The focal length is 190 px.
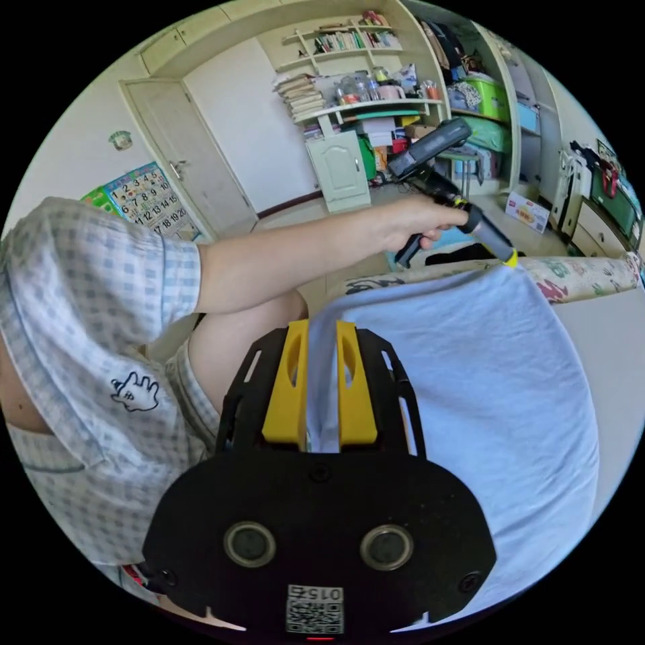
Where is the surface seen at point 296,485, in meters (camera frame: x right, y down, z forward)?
(-0.008, 0.043, 0.043)

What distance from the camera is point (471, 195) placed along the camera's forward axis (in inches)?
52.94

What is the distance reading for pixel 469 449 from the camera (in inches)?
5.94

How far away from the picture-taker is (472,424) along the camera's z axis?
161mm

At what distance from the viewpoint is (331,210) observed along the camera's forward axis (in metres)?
1.816

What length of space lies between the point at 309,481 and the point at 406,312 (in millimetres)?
262

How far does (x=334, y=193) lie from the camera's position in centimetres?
165.9

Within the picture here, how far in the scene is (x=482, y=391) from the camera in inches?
6.76

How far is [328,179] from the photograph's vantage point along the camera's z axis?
5.011 ft

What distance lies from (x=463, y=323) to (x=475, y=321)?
0.066 ft

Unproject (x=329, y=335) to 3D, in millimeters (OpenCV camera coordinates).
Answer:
(4, 6, 272)

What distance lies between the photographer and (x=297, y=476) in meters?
0.045

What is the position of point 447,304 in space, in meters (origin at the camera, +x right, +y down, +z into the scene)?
(0.185, -0.041, 0.257)

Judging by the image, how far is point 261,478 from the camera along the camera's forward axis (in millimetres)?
44
